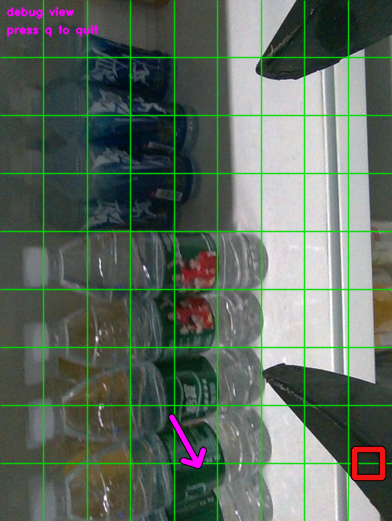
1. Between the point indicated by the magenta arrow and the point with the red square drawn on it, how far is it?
296 mm
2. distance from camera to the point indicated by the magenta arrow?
317 mm
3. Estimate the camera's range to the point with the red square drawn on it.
63 mm
